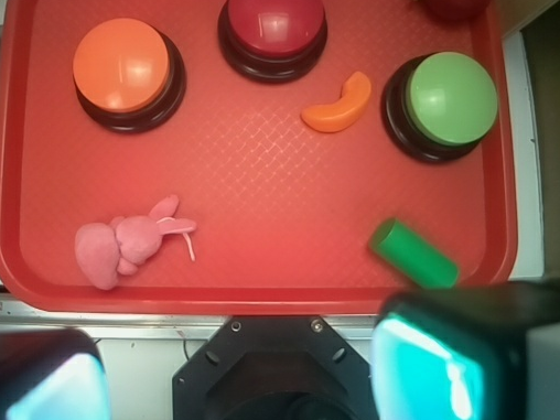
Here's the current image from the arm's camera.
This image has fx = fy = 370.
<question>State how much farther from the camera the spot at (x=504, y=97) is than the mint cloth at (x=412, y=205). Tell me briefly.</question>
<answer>I can't tell, because I don't see any mint cloth.</answer>
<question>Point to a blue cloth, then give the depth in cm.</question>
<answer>I don't see the blue cloth anywhere in the frame.</answer>
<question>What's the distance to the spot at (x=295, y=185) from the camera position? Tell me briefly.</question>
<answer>In this image, the depth of the spot at (x=295, y=185) is roughly 29.0cm.</answer>
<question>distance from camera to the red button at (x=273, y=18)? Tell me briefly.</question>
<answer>The distance from the camera to the red button at (x=273, y=18) is 25.9cm.</answer>
